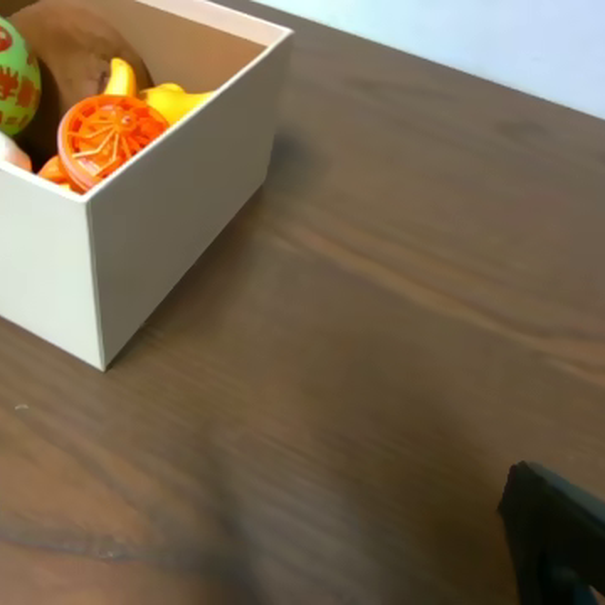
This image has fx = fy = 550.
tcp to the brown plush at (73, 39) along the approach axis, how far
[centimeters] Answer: 25.6 centimeters.
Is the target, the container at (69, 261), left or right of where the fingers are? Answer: Left.
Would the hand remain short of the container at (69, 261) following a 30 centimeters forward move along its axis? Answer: No.
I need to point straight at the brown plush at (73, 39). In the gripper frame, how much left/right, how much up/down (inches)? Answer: Left: 3.7 inches, up: 3.1 inches.
